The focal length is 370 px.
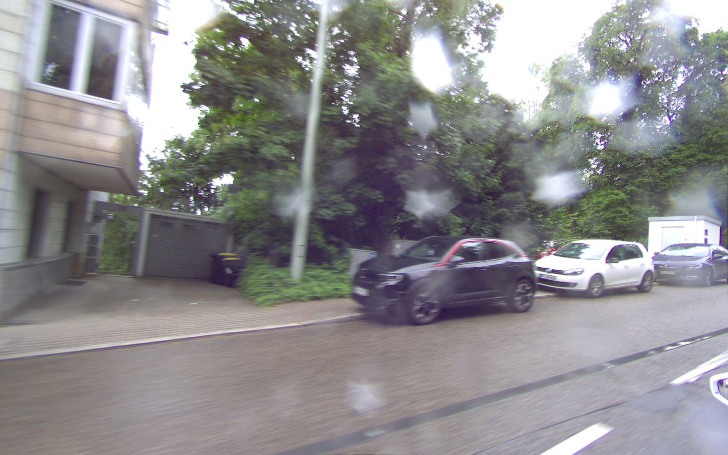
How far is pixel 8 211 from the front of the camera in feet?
20.6

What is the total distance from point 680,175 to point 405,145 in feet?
106

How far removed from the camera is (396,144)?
9930 millimetres

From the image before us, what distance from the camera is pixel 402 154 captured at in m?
10.1

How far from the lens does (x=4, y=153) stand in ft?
19.3

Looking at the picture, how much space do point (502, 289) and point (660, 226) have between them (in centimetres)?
2569

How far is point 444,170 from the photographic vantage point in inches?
464

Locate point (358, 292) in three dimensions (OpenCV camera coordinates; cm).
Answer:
(-15, 111, 688)

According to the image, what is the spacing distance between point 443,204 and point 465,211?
5.01 ft

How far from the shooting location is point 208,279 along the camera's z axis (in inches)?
529

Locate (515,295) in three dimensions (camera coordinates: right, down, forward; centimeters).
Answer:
(309, 129, 775)

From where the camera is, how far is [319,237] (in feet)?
32.3

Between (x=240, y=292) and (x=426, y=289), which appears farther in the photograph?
(x=240, y=292)

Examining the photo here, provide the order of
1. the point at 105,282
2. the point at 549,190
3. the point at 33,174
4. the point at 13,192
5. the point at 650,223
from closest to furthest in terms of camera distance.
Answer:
the point at 13,192 < the point at 33,174 < the point at 105,282 < the point at 549,190 < the point at 650,223

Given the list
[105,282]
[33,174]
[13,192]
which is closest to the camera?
[13,192]

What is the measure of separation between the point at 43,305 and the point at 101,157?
3146 millimetres

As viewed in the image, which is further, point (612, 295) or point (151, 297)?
point (612, 295)

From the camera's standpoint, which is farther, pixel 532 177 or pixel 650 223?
pixel 650 223

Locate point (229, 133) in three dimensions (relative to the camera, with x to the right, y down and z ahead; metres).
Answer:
(-3.04, -2.07, 8.29)

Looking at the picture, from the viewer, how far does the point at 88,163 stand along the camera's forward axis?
699 centimetres

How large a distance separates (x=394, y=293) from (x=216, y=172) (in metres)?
8.23

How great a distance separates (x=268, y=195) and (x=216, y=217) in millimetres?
6063

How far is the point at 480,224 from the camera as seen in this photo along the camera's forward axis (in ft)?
44.1
